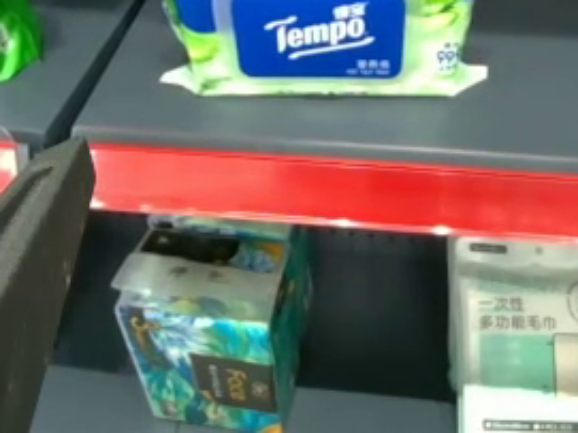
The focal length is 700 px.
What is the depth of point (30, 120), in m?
0.43
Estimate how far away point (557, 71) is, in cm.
45.6
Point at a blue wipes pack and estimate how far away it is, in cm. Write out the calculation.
Pixel: (318, 7)
Edge pixels: (163, 4), (472, 2)
Apparent size = sqrt((472 - 163)^2 + (4 - 2)^2) = 309 px
True size ≈ 17.7 cm
Depth = focal length * true size / apparent size = 700 * 17.7 / 309 = 40.1 cm
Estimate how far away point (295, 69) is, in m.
0.42
